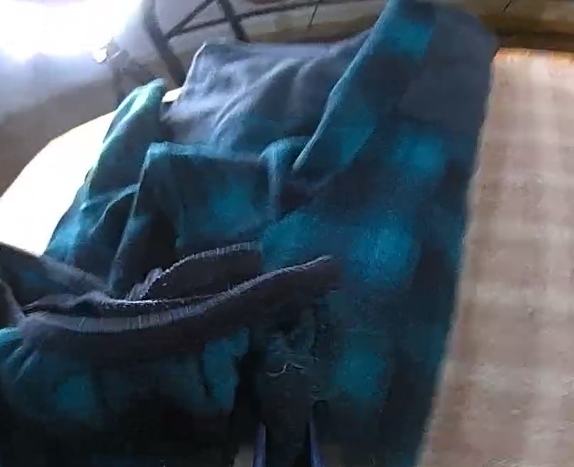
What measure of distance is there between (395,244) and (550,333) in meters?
0.070

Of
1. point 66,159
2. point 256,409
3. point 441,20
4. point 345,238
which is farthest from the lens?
point 66,159

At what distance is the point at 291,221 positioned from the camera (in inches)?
7.47

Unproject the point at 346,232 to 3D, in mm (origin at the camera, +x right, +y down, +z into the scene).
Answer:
(24, 0, 175)

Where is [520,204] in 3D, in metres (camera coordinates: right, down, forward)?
(0.108, -0.017, 0.183)

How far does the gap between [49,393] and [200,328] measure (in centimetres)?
6.6

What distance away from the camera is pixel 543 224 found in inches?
6.73

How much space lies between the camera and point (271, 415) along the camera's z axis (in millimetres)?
102

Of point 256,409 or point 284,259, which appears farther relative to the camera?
point 284,259

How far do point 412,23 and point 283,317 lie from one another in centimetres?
20.1

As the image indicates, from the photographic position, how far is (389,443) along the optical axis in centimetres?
12.5

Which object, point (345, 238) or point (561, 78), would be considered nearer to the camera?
point (345, 238)

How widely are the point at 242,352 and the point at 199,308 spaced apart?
17 mm

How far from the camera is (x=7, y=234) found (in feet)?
1.365

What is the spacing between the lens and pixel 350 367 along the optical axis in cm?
13.3

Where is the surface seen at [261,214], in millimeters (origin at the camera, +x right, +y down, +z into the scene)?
(-12, -9, 204)

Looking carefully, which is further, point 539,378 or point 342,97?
point 342,97

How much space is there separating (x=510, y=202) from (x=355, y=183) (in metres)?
0.075

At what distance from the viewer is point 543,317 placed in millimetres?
143

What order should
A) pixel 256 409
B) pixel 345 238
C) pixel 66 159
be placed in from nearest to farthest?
pixel 256 409 < pixel 345 238 < pixel 66 159

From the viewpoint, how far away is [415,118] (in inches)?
8.29

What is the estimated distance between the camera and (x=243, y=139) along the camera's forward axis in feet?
0.833
